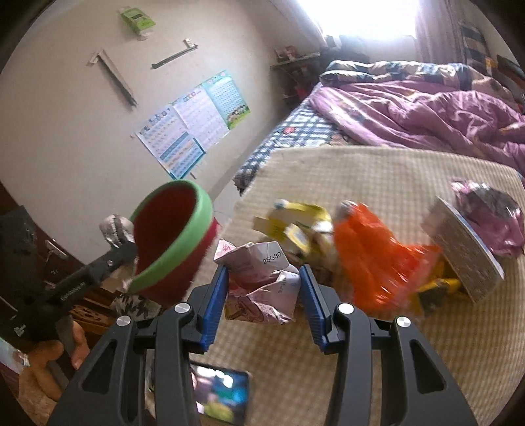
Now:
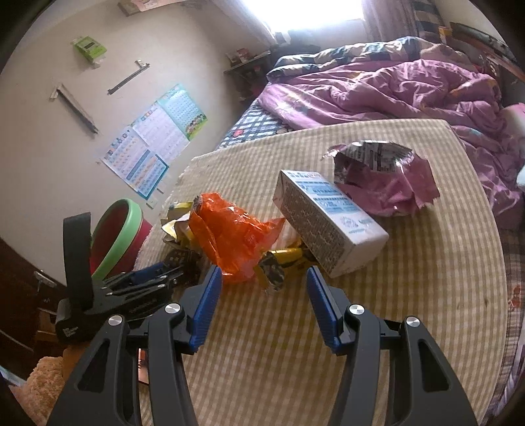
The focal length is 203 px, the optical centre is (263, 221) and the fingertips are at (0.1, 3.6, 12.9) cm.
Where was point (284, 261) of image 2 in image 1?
[449, 292]
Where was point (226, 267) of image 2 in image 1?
[376, 292]
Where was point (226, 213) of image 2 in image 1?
[380, 230]
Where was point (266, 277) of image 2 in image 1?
[421, 306]
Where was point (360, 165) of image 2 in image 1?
[482, 206]
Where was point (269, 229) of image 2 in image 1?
[422, 255]
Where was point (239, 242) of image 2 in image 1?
[389, 265]
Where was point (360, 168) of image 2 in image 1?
[479, 208]
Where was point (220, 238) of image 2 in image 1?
[371, 258]
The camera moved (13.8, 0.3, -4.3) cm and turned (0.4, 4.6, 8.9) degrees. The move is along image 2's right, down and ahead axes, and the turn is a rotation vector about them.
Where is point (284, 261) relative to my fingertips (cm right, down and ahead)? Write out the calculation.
Match in image 1: (449, 292)
Lens distortion: too large to triangulate
Estimated depth: about 16.2 cm
Right of the camera: about 1.8 cm
Down from the camera: about 3.3 cm
From the fingertips = (right, down, depth) - fingertips = (1.8, 3.3, 16.2) - (0.1, 3.6, 12.9) = (1.7, -0.3, 3.3) cm
Is that point where the fingertips would close? no
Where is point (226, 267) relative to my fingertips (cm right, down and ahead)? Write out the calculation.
Match in image 1: (376, 292)
Lens distortion: too large to triangulate
Estimated depth: about 20.2 cm
Right of the camera: about -3.8 cm
Down from the camera: about 4.7 cm
From the fingertips = (right, down, depth) - fingertips = (-3.8, 4.7, 20.2) - (0.1, 3.6, 12.9) = (-3.9, 1.1, 7.3) cm
Is that point where the fingertips would close? no
